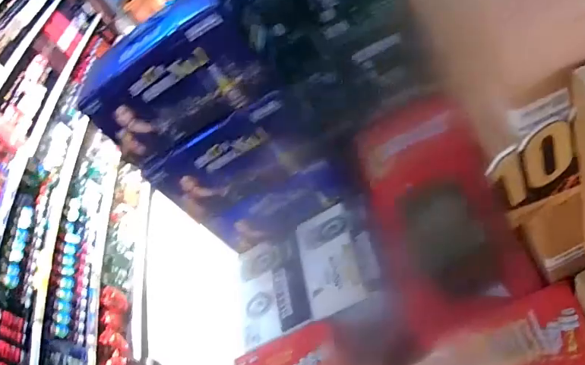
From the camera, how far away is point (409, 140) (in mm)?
1181

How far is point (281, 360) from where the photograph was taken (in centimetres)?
97.5

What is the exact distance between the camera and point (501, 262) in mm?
817

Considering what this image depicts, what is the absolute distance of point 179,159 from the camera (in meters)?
0.998

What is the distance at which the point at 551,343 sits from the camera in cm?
65.0

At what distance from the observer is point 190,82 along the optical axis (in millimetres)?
871

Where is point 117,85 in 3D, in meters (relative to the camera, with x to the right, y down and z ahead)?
(-0.338, -0.184, 0.823)

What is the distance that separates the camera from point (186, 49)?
2.633ft

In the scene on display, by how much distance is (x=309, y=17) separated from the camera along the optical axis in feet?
3.306

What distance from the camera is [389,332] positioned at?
3.001 ft
